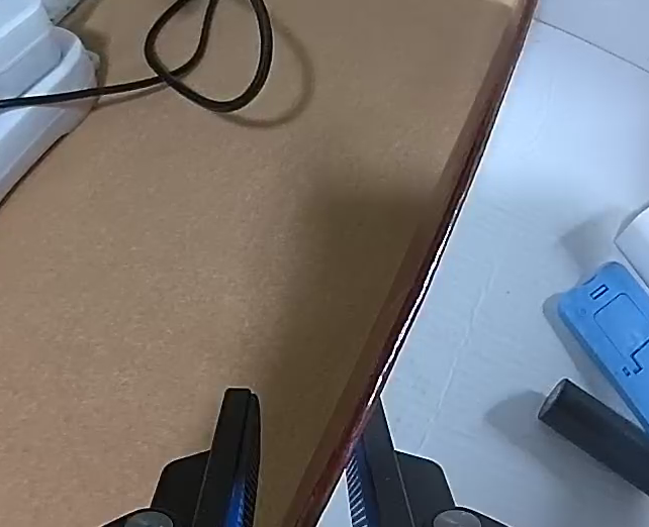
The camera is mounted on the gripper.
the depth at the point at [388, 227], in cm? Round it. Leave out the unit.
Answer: 23
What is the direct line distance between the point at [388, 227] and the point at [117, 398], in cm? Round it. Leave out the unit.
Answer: 11
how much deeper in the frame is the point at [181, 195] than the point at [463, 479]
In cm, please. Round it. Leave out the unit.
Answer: 4
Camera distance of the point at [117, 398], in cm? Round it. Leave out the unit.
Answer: 19
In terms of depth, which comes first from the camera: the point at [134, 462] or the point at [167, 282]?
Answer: point at [134, 462]
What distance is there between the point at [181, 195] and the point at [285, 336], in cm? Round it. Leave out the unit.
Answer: 7
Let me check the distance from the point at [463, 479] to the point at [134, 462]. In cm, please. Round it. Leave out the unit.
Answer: 10
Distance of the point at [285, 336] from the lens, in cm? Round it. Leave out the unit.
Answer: 21
